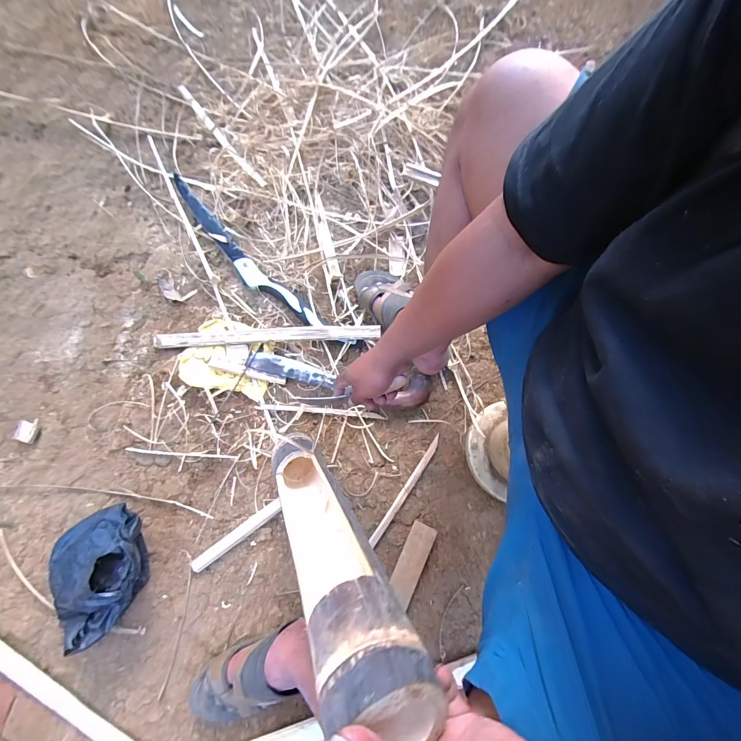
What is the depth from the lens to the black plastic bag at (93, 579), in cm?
59.1
